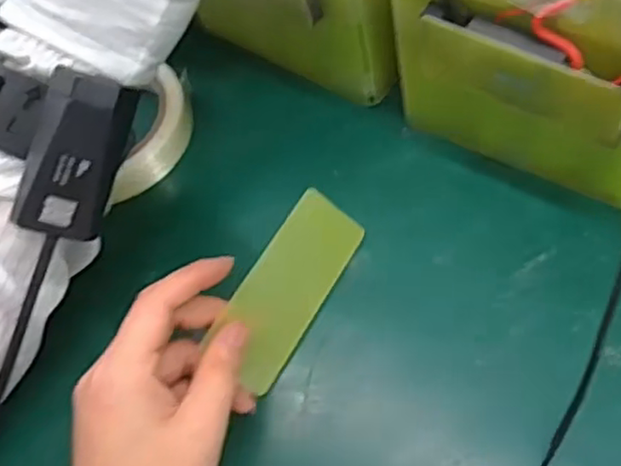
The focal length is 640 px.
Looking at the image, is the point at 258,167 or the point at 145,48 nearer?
the point at 145,48

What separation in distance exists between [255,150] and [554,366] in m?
0.212

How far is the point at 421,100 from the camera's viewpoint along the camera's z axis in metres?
0.347

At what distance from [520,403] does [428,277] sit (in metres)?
0.080

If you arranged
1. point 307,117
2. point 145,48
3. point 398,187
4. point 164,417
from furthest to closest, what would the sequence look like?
point 307,117, point 398,187, point 145,48, point 164,417

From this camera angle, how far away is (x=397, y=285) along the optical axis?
1.116ft

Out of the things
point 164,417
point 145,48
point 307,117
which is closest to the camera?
point 164,417

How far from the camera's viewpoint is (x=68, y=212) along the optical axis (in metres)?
0.291

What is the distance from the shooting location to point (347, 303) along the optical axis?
0.338m

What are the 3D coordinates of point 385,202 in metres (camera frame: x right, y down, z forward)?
(0.043, -0.017, 0.360)

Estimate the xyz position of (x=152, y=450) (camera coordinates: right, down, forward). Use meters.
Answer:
(-0.059, 0.084, 0.273)

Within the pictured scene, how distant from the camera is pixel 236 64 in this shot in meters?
0.428

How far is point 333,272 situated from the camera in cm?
33.9

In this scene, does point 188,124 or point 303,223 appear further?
point 188,124

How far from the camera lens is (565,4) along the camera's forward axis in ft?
0.753

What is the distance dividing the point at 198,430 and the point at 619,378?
192 millimetres

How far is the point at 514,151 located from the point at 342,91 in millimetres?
119

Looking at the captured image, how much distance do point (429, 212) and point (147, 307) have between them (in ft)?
0.502

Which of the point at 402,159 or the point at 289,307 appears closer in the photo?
the point at 289,307

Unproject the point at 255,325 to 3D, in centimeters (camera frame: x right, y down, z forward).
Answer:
(-2.4, 4.4, 32.4)

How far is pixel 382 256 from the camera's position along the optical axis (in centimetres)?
34.7

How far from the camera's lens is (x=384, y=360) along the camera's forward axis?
0.322m

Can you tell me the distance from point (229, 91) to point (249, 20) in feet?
0.152
